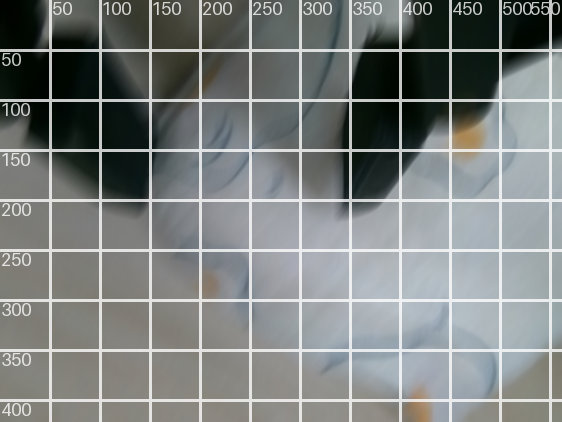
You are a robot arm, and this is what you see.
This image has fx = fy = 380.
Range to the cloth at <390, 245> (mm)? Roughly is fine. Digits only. 113
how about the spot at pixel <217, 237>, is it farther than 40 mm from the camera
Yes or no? Yes.
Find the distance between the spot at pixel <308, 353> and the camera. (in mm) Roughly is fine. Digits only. 109
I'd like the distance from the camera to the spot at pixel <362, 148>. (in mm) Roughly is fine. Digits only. 72
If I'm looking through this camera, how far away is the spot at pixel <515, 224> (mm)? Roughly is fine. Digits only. 118
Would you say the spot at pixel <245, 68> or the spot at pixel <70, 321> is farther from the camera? spot at pixel <70, 321>
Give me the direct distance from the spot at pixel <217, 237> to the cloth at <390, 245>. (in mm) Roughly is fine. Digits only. 53
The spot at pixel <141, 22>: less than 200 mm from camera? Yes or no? Yes.
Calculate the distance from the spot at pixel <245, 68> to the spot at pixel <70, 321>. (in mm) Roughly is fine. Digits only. 103
